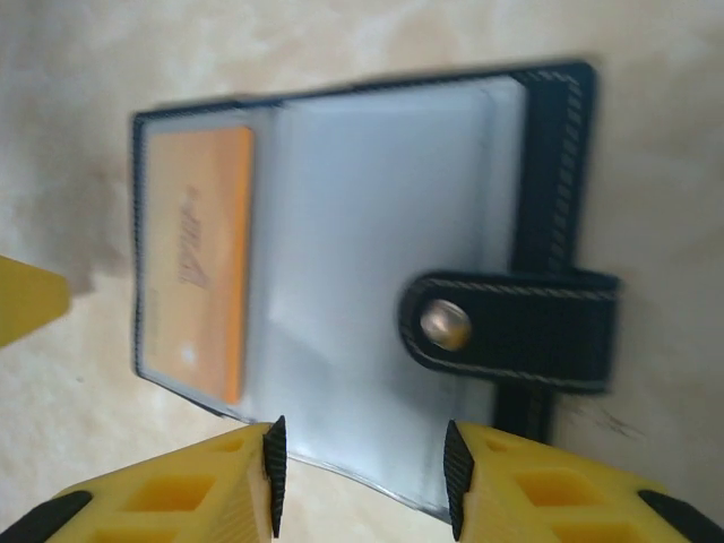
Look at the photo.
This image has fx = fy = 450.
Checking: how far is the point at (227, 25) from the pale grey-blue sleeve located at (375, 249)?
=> About 9.6 cm.
